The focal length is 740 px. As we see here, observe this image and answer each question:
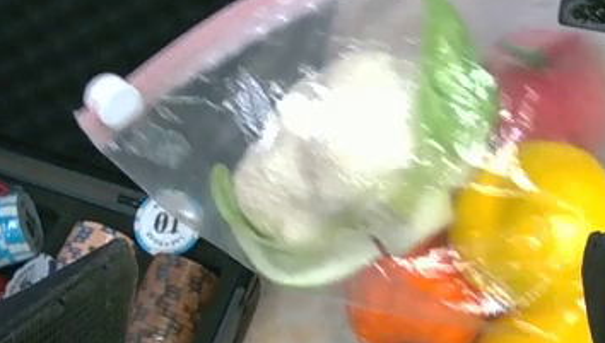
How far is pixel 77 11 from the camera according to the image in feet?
1.521

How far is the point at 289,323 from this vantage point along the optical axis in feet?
1.519

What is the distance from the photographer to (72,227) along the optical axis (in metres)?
0.433

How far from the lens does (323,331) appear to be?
45.9 centimetres

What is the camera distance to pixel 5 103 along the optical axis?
1.578ft

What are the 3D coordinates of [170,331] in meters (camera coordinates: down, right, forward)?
(0.084, -0.069, 0.398)

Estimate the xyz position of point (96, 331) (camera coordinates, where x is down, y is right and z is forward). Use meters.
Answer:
(0.026, -0.033, 0.124)

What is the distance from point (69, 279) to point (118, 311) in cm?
2.2

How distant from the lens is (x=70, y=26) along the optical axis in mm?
466

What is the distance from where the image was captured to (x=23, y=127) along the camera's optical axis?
47.9cm

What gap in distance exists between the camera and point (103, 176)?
17.97 inches

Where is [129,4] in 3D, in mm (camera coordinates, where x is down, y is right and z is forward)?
(-102, -104, 454)

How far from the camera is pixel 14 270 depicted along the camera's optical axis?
17.10 inches
